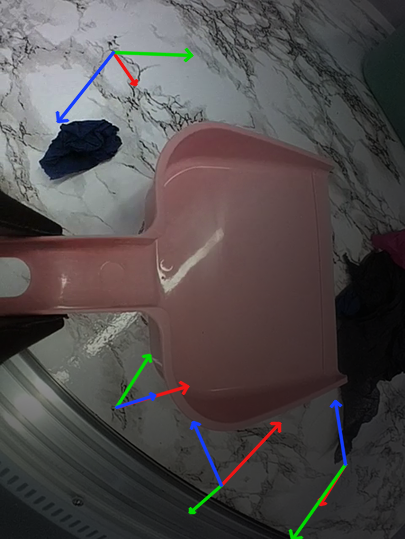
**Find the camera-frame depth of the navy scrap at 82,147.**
Close to 17.5 centimeters.

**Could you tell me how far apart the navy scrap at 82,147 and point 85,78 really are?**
They're about 8.0 centimeters apart.

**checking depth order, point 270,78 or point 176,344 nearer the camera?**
Point 176,344, by the look of it.

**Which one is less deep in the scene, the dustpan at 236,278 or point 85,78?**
The dustpan at 236,278 is closer to the camera.

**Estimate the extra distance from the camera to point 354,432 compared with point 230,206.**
Point 354,432 is farther by 8.4 centimeters.

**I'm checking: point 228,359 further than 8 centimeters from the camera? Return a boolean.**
True

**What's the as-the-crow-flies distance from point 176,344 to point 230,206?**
Approximately 7.6 centimeters.

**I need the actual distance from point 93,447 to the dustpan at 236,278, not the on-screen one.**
I get 18.0 centimeters.

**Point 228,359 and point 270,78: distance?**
About 25.6 centimeters apart.

